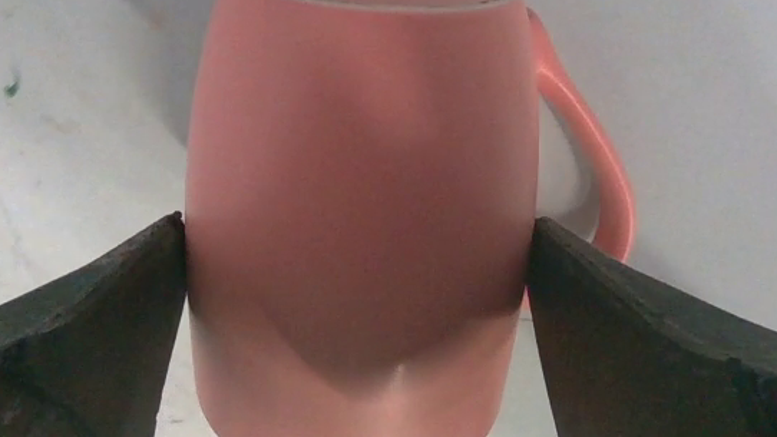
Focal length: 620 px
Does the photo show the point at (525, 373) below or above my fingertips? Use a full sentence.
The point at (525, 373) appears below the fingertips in the photo.

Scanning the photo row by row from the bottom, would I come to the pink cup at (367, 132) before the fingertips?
No.

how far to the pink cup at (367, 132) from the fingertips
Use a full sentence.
The pink cup at (367, 132) lies roughly 5 centimeters from the fingertips.

